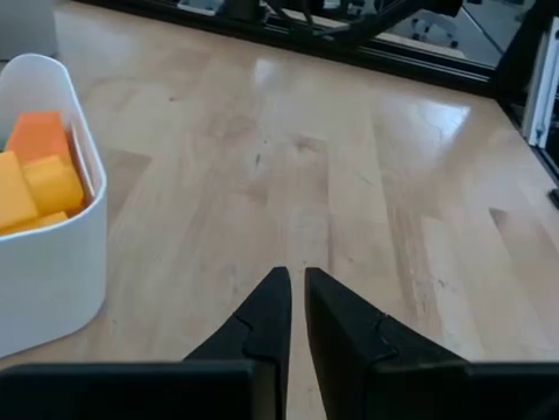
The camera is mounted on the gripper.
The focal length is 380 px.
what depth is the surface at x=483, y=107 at around 48.8 cm
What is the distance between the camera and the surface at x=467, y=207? around 32.4 cm
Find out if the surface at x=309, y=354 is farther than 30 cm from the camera no
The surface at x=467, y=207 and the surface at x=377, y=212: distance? around 8.8 cm
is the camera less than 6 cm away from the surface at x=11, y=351 no
